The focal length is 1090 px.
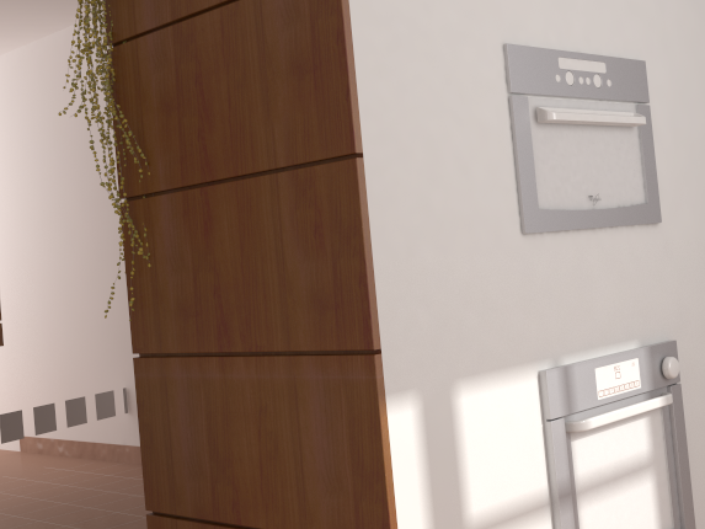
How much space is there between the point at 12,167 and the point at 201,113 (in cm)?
476

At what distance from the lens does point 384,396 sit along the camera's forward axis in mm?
2223

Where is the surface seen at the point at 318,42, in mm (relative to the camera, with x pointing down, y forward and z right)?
(-463, 2272, -72)

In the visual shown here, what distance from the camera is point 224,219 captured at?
2.55 m

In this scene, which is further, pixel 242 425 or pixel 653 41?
pixel 653 41

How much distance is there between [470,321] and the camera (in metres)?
2.41

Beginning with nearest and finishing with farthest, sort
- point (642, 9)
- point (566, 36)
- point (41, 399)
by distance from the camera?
point (566, 36) → point (642, 9) → point (41, 399)

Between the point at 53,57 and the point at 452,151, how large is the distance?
470 cm

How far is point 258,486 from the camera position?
8.26 ft

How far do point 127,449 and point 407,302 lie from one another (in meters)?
4.25

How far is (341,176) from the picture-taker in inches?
88.5

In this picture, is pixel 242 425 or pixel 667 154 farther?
pixel 667 154

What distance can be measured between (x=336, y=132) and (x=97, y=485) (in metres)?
3.86

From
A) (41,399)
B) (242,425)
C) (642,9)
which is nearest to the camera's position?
(242,425)

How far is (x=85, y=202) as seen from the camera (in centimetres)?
639

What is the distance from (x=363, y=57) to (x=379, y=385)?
673mm

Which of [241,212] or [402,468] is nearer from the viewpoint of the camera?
[402,468]

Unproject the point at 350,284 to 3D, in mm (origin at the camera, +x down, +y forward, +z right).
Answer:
(41, 2252, -4)

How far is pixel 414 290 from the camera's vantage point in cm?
230

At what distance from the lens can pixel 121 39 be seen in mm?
2822

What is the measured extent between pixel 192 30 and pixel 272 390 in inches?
34.1

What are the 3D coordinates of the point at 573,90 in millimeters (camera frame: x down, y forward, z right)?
(-442, 2722, 562)

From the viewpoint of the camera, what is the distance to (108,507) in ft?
16.5
